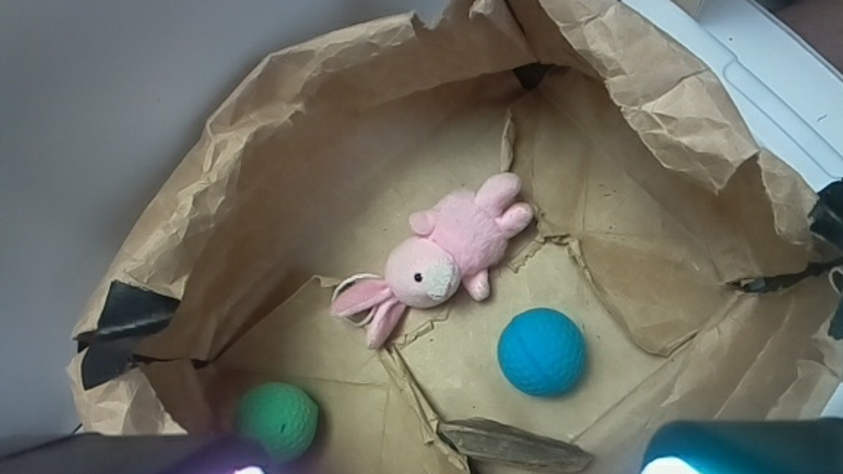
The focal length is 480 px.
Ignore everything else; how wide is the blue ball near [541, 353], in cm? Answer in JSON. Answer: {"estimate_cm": 3.9}
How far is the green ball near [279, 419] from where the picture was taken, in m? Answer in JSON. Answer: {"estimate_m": 0.233}
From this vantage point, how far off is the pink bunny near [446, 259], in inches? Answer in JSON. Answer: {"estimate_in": 8.8}
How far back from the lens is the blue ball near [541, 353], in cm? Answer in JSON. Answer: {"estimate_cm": 20.8}
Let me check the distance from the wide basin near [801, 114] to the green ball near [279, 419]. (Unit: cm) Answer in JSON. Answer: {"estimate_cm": 30.7}
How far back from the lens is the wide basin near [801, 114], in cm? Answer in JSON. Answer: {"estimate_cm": 23.5}
